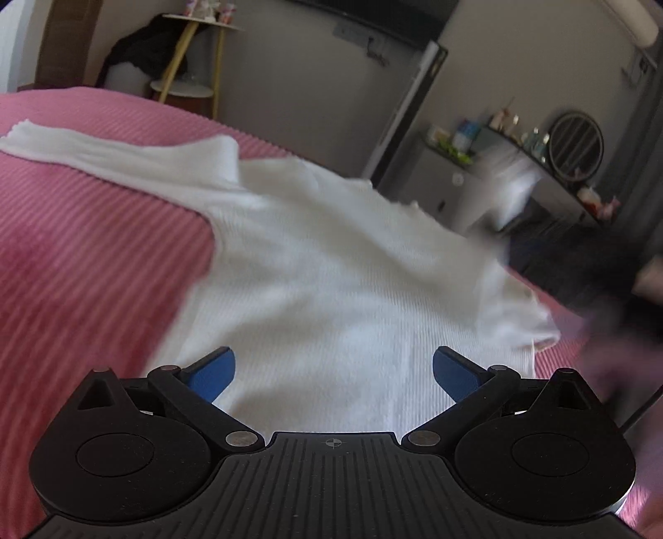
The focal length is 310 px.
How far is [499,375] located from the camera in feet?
0.293

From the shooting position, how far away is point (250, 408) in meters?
0.166

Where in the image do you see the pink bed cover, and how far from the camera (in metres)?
(91, 231), 0.208 metres

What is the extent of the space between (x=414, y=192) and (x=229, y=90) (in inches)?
49.73

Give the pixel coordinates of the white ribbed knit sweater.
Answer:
[331,265]

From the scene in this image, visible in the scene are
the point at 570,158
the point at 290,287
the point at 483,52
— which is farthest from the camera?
the point at 570,158

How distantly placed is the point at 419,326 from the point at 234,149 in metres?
0.284

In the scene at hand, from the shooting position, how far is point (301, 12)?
125.9 centimetres

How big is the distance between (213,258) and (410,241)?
0.876 ft

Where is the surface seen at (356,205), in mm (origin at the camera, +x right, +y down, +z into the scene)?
(35, -94, 417)

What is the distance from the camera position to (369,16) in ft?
3.853

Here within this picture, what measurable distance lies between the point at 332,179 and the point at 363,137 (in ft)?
4.600

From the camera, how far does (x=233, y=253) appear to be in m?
0.257

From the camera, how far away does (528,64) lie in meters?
1.145

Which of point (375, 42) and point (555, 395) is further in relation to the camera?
point (375, 42)

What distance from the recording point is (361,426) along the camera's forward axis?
7.62 inches

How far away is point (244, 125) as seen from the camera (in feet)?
5.617

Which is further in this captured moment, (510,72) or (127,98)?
(510,72)

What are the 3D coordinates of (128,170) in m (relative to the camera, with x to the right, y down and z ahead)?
(-0.222, -0.114, 0.274)
